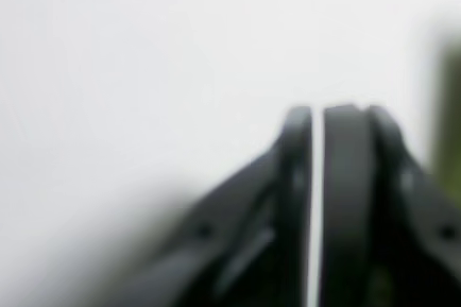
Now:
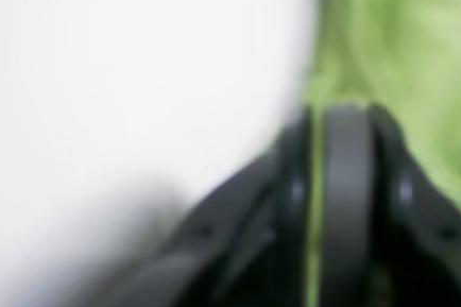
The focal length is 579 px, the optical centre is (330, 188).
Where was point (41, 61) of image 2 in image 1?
out of view
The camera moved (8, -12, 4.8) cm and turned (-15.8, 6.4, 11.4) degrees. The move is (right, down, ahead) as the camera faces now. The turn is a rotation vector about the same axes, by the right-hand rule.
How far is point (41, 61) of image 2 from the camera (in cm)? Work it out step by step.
Same point in image 1: out of view, so can't triangulate
Depth ≈ 12.5 cm
